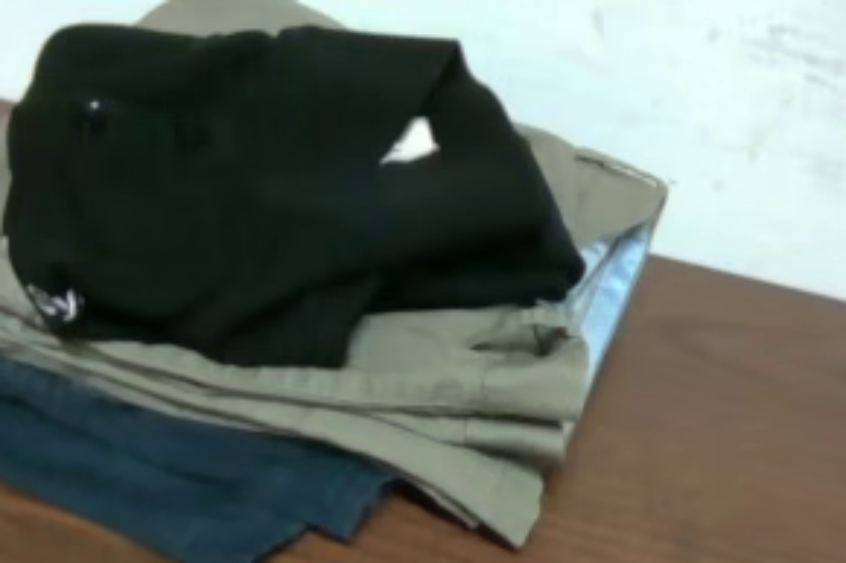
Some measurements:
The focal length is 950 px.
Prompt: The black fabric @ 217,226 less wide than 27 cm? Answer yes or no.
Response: yes

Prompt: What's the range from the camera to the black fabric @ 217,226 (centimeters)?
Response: 33.4

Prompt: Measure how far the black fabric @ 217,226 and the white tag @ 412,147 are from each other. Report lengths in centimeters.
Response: 10.9

